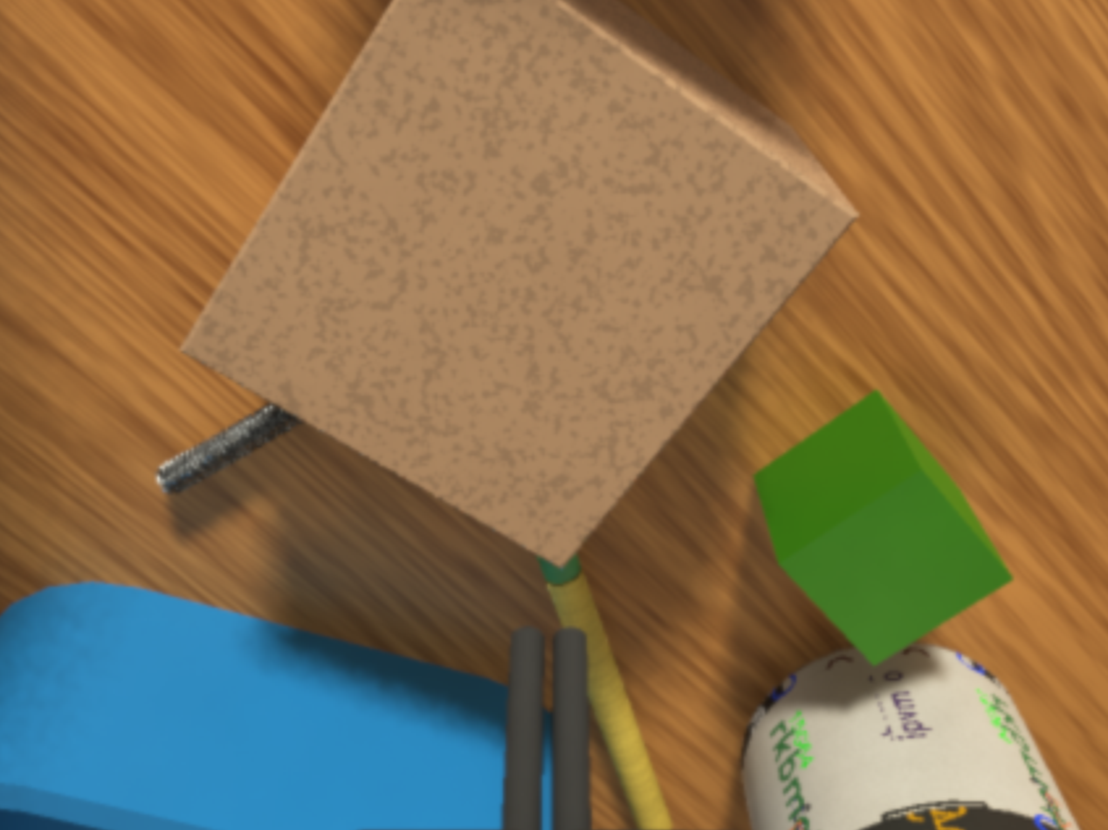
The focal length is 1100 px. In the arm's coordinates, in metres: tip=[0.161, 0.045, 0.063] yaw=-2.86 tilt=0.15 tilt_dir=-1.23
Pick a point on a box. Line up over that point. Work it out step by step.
Box: pixel (519, 242)
Where the gripper would land: (557, 344)
Error right in the image ≈ -0.006 m
Error up in the image ≈ 0.018 m
Image right, in the arm's axes = (cos(yaw), sin(yaw)) = (cos(-2.86), sin(-2.86)) = (-0.961, -0.278)
Image up, in the arm's axes = (-sin(yaw), cos(yaw)) = (0.278, -0.961)
Move = error right * image right + error up * image up = -0.006 * (-0.961, -0.278) + 0.018 * (0.278, -0.961) = (0.011, -0.016) m
Target = tip + move = (0.161, 0.045) + (0.011, -0.016) = (0.172, 0.029) m
Length of the move = sqrt(0.011^2 + (-0.016)^2) = 0.019 m
Lined up already (within 0.02 m)? 0.019 < 0.02, so yes
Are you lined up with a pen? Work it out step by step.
Pen: pixel (609, 695)
Where the gripper would land: (557, 344)
Error right in the image ≈ 0.014 m
Error up in the image ≈ -0.121 m
Image right, in the arm's axes = (cos(yaw), sin(yaw)) = (cos(-2.86), sin(-2.86)) = (-0.961, -0.278)
Image up, in the arm's axes = (-sin(yaw), cos(yaw)) = (0.278, -0.961)
Move = error right * image right + error up * image up = 0.014 * (-0.961, -0.278) + (-0.121) * (0.278, -0.961) = (-0.047, 0.112) m
Target = tip + move = (0.161, 0.045) + (-0.047, 0.112) = (0.114, 0.157) m
Length of the move = sqrt((-0.047)^2 + 0.112^2) = 0.121 m
Lined up (within 0.02 m)? 0.121 >= 0.02, so no
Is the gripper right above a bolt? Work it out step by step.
Bolt: pixel (226, 449)
Where the gripper would land: (557, 344)
Error right in the image ≈ -0.075 m
Error up in the image ≈ -0.050 m
Image right, in the arm's axes = (cos(yaw), sin(yaw)) = (cos(-2.86), sin(-2.86)) = (-0.961, -0.278)
Image up, in the arm's axes = (-sin(yaw), cos(yaw)) = (0.278, -0.961)
Move = error right * image right + error up * image up = -0.075 * (-0.961, -0.278) + (-0.050) * (0.278, -0.961) = (0.058, 0.069) m
Target = tip + move = (0.161, 0.045) + (0.058, 0.069) = (0.219, 0.114) m
Length of the move = sqrt(0.058^2 + 0.069^2) = 0.090 m
Lined up (within 0.02 m)? 0.090 >= 0.02, so no
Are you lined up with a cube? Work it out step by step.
Cube: pixel (876, 530)
Where the gripper would land: (557, 344)
Error right in the image ≈ 0.066 m
Error up in the image ≈ -0.052 m
Image right, in the arm's axes = (cos(yaw), sin(yaw)) = (cos(-2.86), sin(-2.86)) = (-0.961, -0.278)
Image up, in the arm's axes = (-sin(yaw), cos(yaw)) = (0.278, -0.961)
Move = error right * image right + error up * image up = 0.066 * (-0.961, -0.278) + (-0.052) * (0.278, -0.961) = (-0.078, 0.032) m
Target = tip + move = (0.161, 0.045) + (-0.078, 0.032) = (0.083, 0.077) m
Length of the move = sqrt((-0.078)^2 + 0.032^2) = 0.084 m
Lined up (within 0.02 m)? 0.084 >= 0.02, so no
